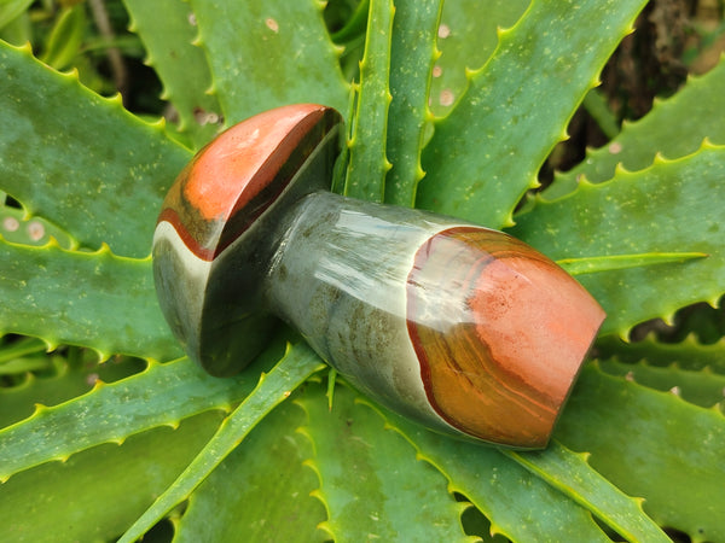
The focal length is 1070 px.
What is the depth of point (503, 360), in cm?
25.2
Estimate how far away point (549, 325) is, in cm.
25.4
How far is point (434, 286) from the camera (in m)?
0.253
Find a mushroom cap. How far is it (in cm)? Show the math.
Location: (237, 229)
Endpoints: (186, 350), (288, 106)
Size in pixels = sqrt((288 - 186)^2 + (350 - 106)^2) = 264 px
Physical size: about 6.7 cm
Depth = focal length * physical size / size in pixels = 1070 * 6.7 / 264 = 27.2 cm
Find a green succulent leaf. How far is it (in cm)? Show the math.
Location: (624, 261)
Endpoints: (558, 264), (707, 255)
Size in pixels = sqrt((707 - 558)^2 + (264 - 255)^2) = 149 px
Physical size: about 3.9 cm
Depth = focal length * physical size / size in pixels = 1070 * 3.9 / 149 = 28.0 cm
